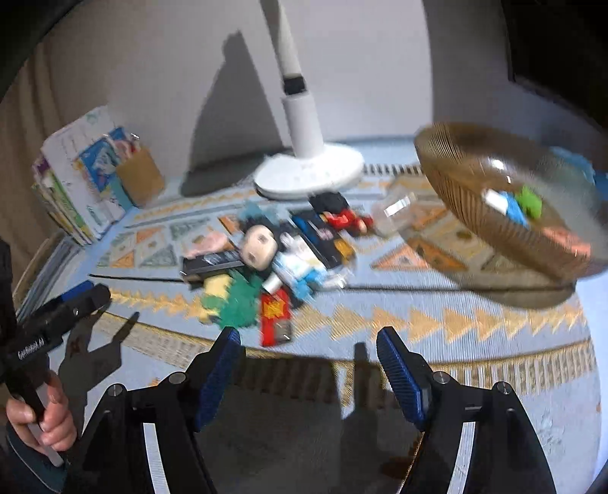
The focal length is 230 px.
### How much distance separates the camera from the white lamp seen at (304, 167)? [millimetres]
302

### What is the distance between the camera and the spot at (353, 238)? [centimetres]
21.4

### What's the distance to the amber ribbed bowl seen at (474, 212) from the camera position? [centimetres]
12.5

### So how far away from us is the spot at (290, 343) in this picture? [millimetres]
158

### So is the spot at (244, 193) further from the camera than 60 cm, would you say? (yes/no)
no

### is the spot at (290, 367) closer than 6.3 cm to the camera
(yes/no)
no

